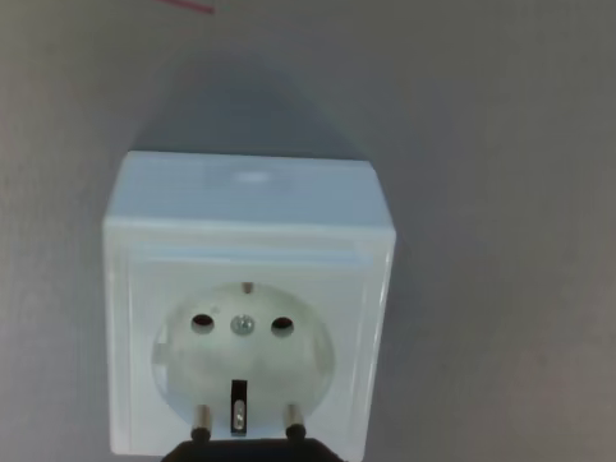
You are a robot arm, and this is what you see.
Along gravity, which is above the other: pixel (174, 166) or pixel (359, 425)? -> pixel (359, 425)
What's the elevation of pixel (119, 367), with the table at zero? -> 4.9 cm
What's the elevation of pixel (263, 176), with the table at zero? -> 2.1 cm
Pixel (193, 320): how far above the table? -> 3.4 cm
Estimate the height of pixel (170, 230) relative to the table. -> 4.9 cm
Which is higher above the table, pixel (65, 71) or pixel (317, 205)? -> pixel (317, 205)
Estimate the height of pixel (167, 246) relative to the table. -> 5.0 cm
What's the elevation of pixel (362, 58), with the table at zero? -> 0.0 cm
